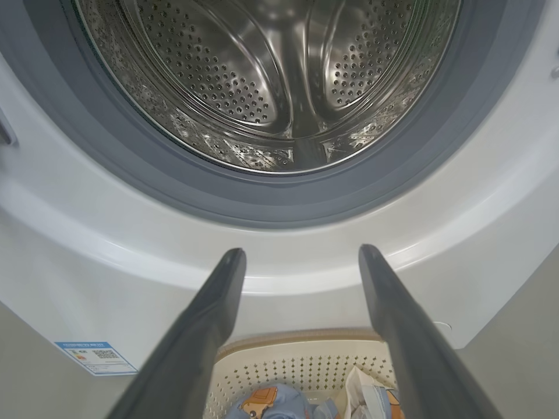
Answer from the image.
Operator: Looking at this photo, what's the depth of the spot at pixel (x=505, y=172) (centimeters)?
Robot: Close to 22.2 centimeters.
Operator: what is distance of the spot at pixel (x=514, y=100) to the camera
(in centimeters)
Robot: Its depth is about 18.5 centimeters.
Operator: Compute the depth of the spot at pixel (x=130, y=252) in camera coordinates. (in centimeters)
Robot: 27.5 centimeters, roughly.
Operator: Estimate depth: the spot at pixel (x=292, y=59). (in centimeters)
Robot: Its depth is about 42.1 centimeters.
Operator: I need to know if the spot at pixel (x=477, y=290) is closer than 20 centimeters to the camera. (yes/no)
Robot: No.
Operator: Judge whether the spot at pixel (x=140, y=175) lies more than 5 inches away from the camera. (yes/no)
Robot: Yes.
